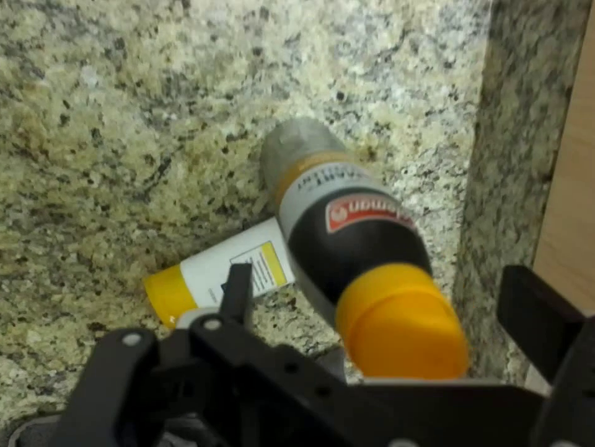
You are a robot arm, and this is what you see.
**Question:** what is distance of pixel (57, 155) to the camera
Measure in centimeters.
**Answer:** 27.2 cm

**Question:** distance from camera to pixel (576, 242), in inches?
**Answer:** 8.9 in

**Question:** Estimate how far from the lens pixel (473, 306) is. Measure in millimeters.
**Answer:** 336 mm

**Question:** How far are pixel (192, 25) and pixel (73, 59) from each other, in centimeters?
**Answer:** 6.8 cm

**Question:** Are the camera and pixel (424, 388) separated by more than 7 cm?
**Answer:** yes

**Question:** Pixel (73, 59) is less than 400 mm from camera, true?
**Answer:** yes

